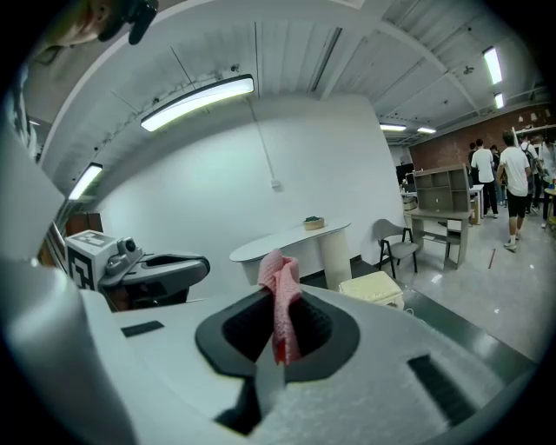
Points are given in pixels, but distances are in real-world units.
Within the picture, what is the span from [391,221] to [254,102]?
2718 millimetres

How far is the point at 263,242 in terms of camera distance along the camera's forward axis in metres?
1.367

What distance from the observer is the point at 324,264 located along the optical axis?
1300 millimetres

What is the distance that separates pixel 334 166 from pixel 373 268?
144.2cm

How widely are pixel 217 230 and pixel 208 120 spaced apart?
1514mm

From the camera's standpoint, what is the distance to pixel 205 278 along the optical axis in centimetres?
154.8

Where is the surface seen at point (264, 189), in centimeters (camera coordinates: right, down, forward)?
(-18.2, -34.0, 154.0)

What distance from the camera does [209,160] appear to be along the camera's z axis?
4.775 feet

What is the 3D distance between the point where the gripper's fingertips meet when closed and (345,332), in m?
0.074

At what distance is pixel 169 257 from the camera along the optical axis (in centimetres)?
14.8

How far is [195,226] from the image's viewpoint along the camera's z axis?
1.493 meters

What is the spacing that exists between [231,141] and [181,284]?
178.0 cm

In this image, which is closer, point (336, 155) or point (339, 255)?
point (339, 255)

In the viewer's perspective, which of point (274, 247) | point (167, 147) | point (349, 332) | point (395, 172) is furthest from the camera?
point (395, 172)

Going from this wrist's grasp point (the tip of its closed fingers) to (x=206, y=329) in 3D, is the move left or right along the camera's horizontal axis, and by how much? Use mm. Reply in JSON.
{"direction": "left", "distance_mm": 24}

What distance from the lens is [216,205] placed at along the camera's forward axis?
1.500 metres

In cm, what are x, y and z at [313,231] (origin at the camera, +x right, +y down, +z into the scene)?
(32.0, 12.9, 121.8)

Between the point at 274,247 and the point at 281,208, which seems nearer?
the point at 274,247

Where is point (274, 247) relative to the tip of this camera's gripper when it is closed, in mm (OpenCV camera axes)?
(-41, 195, 984)

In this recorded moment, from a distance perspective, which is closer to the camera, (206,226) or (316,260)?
(206,226)

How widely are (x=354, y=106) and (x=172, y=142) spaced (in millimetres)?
2844

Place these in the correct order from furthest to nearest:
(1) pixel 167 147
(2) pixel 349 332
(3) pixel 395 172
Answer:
1. (3) pixel 395 172
2. (1) pixel 167 147
3. (2) pixel 349 332

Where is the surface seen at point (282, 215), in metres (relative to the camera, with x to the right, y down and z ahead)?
(0.038, -0.027, 1.579)

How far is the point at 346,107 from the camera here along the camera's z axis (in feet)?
5.067

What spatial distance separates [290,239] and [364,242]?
1.267 meters

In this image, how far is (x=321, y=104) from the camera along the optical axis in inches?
59.65

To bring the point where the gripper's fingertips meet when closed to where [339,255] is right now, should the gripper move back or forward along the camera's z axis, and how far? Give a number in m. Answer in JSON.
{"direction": "forward", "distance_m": 1.073}
